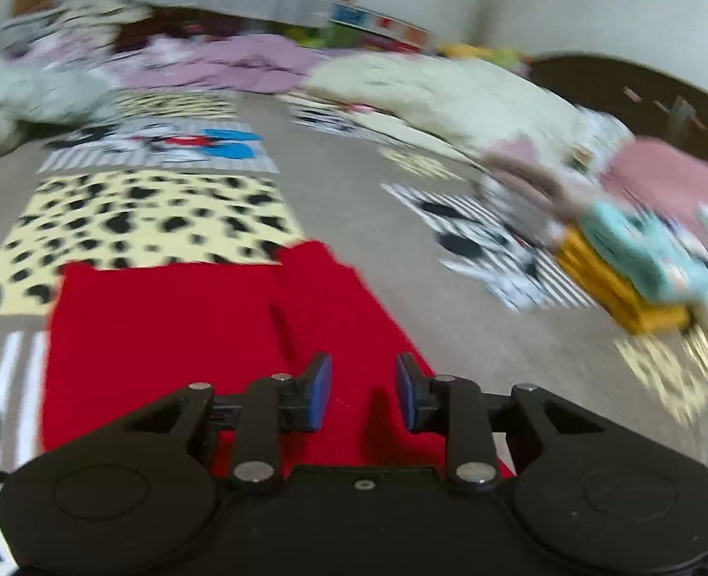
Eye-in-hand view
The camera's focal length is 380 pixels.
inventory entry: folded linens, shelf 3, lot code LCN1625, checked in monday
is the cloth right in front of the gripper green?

no, it's red

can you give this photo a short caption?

gripper over cloth on a bed

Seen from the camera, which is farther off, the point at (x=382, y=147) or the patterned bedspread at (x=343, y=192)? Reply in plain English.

It's the point at (x=382, y=147).

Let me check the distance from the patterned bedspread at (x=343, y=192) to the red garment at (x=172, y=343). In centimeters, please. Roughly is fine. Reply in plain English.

They're about 33 centimetres apart.

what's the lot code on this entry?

LCN1625

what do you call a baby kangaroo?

a joey

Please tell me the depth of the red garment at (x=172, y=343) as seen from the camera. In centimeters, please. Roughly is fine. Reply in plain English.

Looks like 20 centimetres.

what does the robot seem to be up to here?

probably folding or handling a piece of clothing

